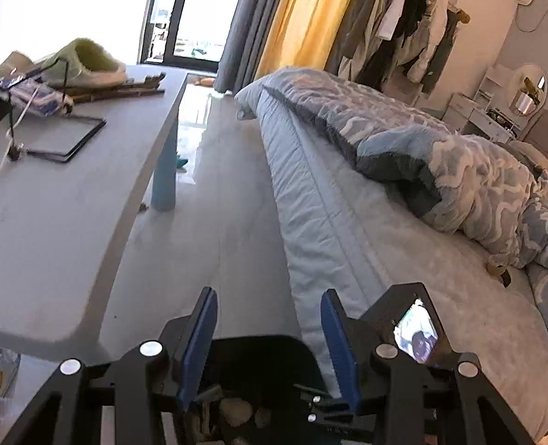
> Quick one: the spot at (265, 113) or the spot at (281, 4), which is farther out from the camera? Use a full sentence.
Out of the spot at (281, 4) and the spot at (265, 113), the one further from the camera is the spot at (281, 4).
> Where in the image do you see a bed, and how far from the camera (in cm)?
(442, 267), 37.6 cm
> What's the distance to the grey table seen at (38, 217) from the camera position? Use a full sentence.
The z-distance from the camera to the grey table seen at (38, 217) is 22.3 cm.
